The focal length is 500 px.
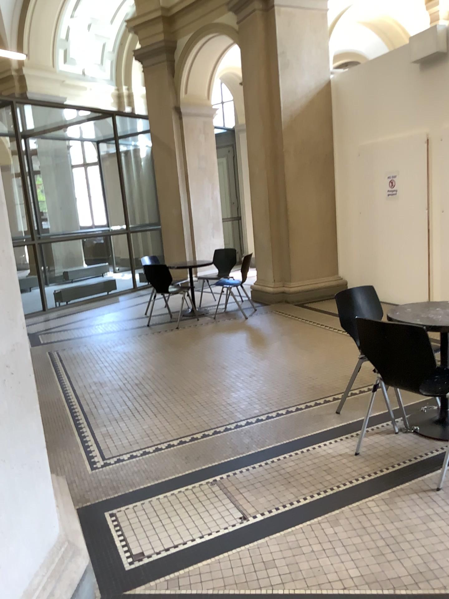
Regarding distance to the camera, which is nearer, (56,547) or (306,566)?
(56,547)

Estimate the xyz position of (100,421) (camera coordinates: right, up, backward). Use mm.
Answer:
(-889, -878, -3531)

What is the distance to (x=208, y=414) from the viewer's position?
11.6 feet

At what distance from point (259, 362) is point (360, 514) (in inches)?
91.3

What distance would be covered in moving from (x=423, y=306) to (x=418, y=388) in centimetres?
75

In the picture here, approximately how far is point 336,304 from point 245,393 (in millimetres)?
1041

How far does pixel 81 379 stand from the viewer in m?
4.47

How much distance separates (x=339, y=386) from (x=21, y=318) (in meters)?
2.77

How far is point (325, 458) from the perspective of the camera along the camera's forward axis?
9.09 ft

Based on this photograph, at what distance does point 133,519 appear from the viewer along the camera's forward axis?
2.37 metres

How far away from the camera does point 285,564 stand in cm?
200

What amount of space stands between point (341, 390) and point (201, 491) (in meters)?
1.58

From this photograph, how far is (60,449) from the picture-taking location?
3119 millimetres

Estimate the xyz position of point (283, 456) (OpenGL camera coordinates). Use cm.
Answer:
(33, -91, -284)

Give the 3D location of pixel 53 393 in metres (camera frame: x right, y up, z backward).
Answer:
(-1.42, -0.79, -4.11)

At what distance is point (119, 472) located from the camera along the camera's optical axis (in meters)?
2.82

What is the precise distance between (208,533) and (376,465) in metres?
1.00

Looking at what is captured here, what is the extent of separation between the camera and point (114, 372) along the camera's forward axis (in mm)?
4621

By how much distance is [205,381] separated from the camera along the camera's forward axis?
13.7ft
